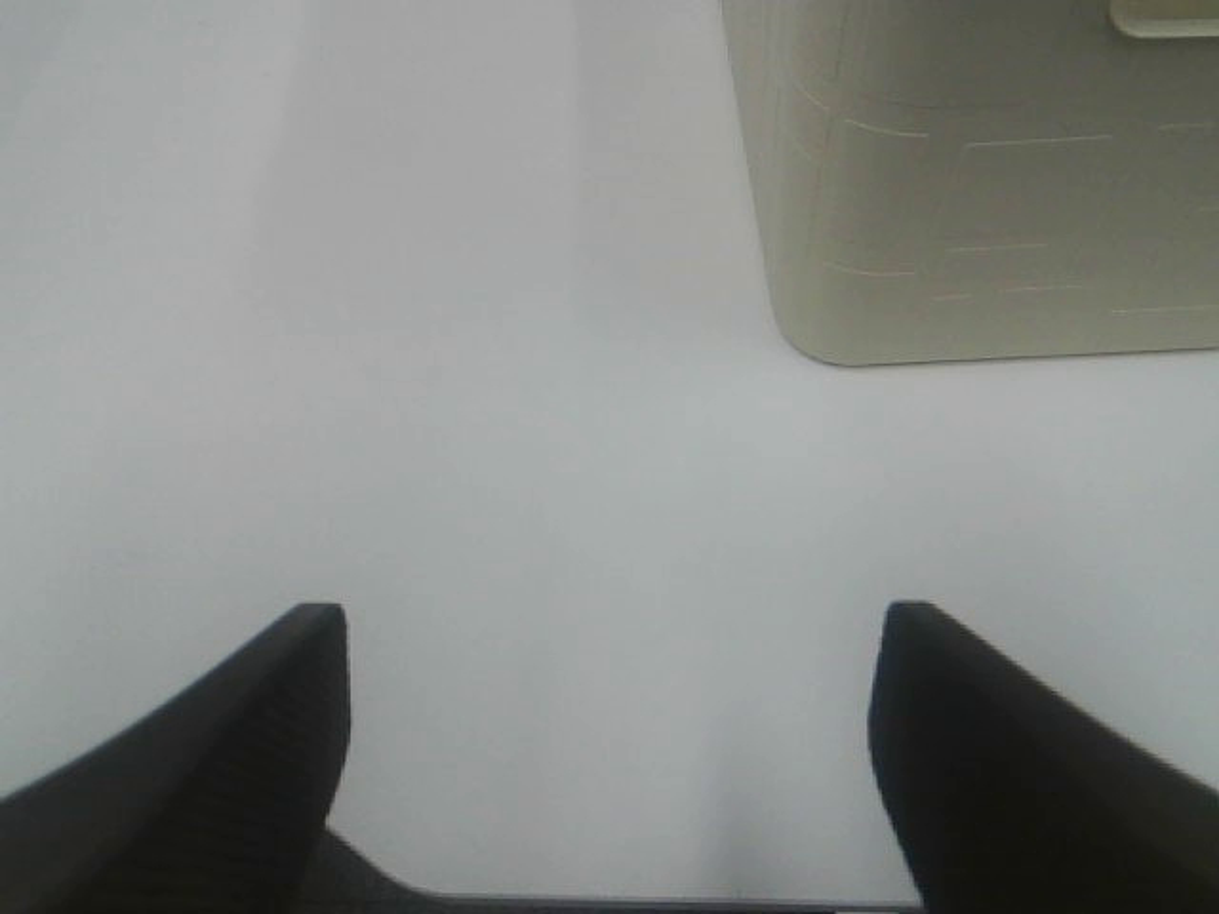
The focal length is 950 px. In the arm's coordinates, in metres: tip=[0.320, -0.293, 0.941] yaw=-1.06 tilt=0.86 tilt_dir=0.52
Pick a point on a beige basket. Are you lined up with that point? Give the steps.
Beige basket: pixel (972, 172)
Going straight down, the gripper lands at: (600, 839)
Gap right in the image ≈ 0.121 m
Gap up in the image ≈ 0.191 m
Image right, in the arm's axes = (cos(yaw), sin(yaw)) = (cos(-1.06), sin(-1.06)) = (0.489, -0.872)
Image up, in the arm's axes = (-sin(yaw), cos(yaw)) = (0.872, 0.489)
Move = gap right × image right + gap up × image up = 0.121 × (0.489, -0.872) + 0.191 × (0.872, 0.489) = (0.226, -0.012) m
New position = tip + move = (0.320, -0.293) + (0.226, -0.012) = (0.546, -0.305) m
Distance to move = √(0.226² + (-0.012)²) = 0.226 m
Lined up (within 0.02 m)? 0.226 ≥ 0.02, so no
